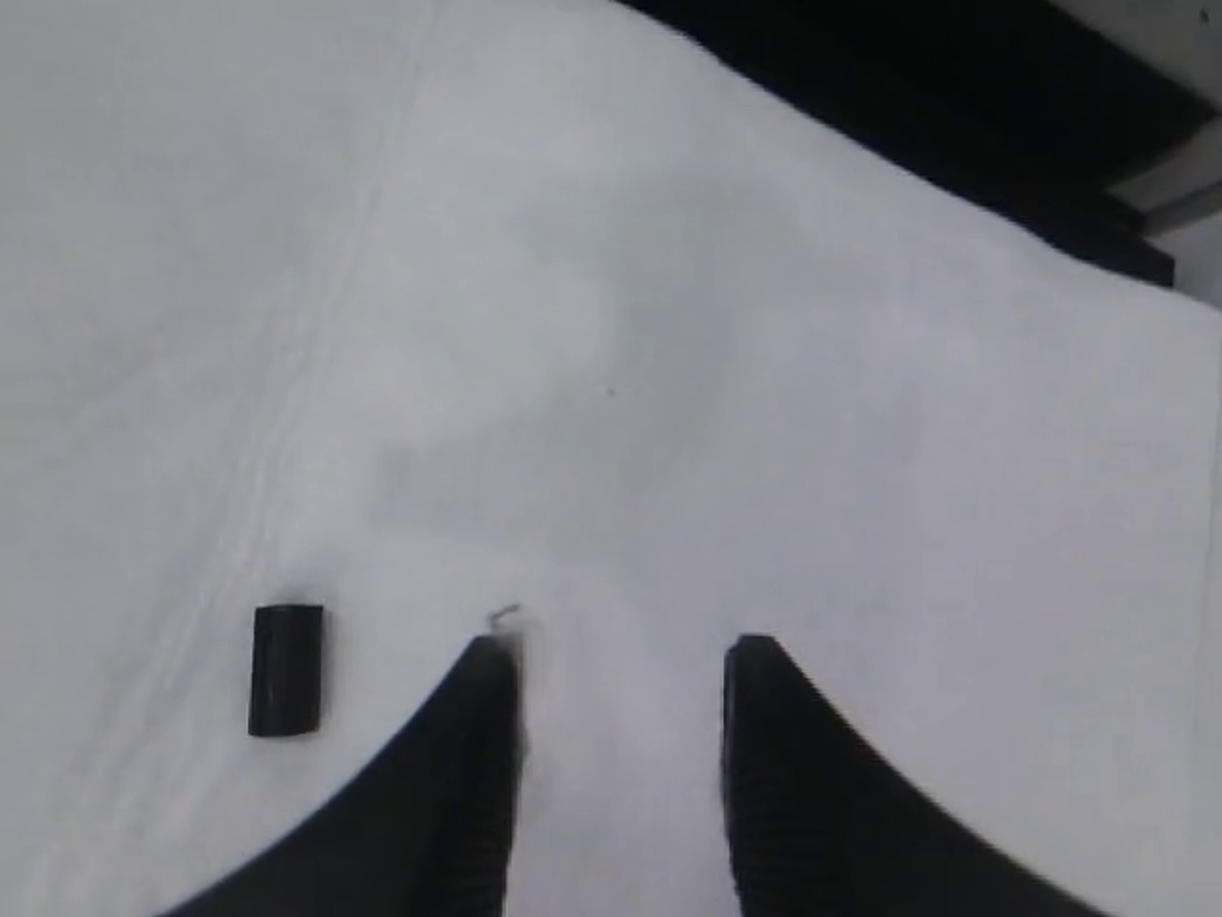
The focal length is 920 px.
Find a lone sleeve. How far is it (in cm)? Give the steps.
Pixel: (289, 669)
Edge pixels: (283, 735), (291, 604)
Span in pixels = √((291 - 283)² + (735 - 604)²) = 131 px
Actual span ≈ 3.4 cm
Depth = focal length × actual span / span in pixels = 920 × 3.4 / 131 = 23.9 cm
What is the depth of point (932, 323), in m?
0.362
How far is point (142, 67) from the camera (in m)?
0.259
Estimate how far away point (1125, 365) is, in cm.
40.0
